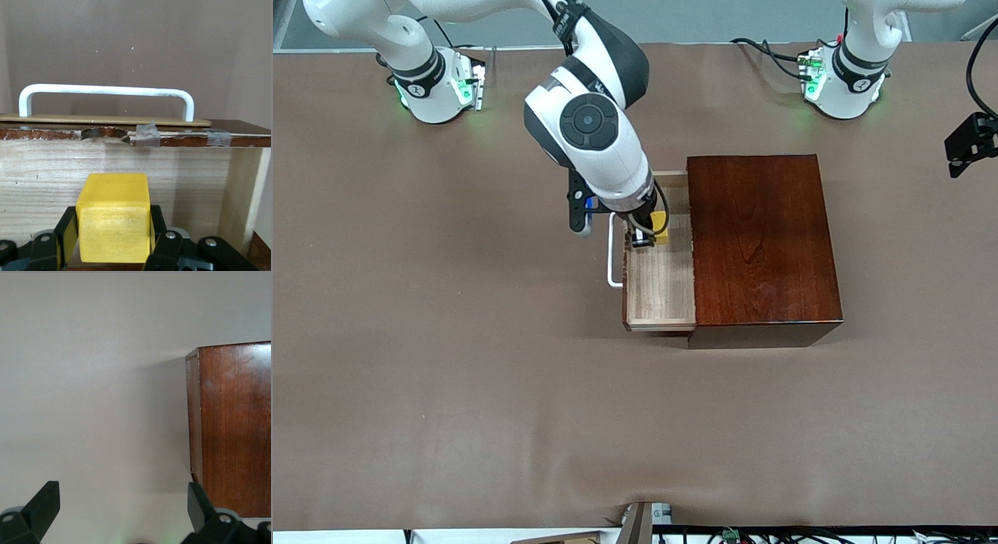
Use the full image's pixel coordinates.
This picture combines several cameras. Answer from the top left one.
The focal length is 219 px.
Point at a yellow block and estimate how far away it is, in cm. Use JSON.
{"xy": [113, 218], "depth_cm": 14.4}
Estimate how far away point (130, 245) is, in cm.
14.8
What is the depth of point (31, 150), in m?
0.242
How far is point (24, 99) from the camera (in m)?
0.199
